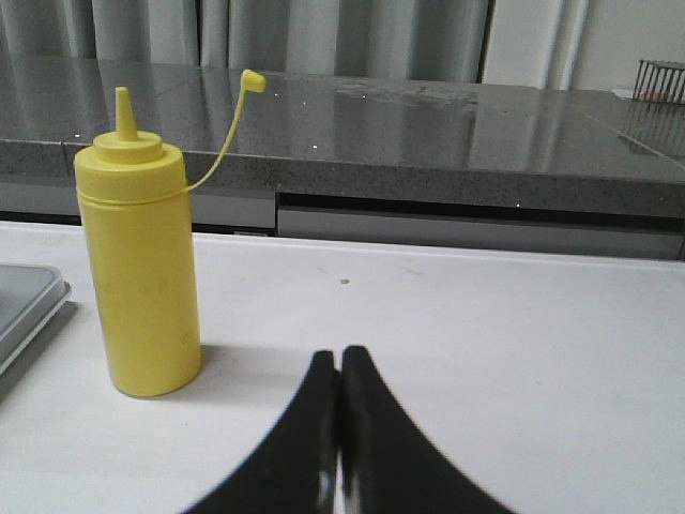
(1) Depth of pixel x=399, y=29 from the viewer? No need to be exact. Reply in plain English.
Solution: The scene depth at pixel x=399, y=29 is 1.08m.
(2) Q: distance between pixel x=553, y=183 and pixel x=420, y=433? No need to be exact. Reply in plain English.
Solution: Pixel x=553, y=183 and pixel x=420, y=433 sit about 0.52m from each other.
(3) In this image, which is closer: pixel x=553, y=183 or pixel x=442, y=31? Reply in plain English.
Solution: Of pixel x=553, y=183 and pixel x=442, y=31, the one in front from the camera's view is pixel x=553, y=183.
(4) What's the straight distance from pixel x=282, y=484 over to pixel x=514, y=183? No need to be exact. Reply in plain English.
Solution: The actual distance between pixel x=282, y=484 and pixel x=514, y=183 is close to 0.53m.
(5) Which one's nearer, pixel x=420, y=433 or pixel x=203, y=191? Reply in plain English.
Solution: Between pixel x=420, y=433 and pixel x=203, y=191, the one that comes first in depth is pixel x=420, y=433.
